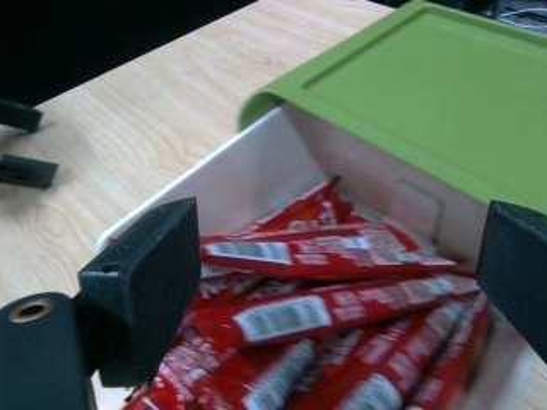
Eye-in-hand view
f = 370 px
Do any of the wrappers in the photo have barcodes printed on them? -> Yes, several of the wrappers show barcodes.
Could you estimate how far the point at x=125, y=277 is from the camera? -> 6.4 centimetres
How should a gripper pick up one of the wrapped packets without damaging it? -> Grip gently across its narrow sides.
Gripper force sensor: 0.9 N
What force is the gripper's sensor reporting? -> The gripper force sensor reads 0.9 N.
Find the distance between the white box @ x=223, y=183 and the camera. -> 17.5 centimetres
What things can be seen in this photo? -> There are red wrapped packets in a white container, a green lid-like panel, a light wooden surface and black gripper parts.
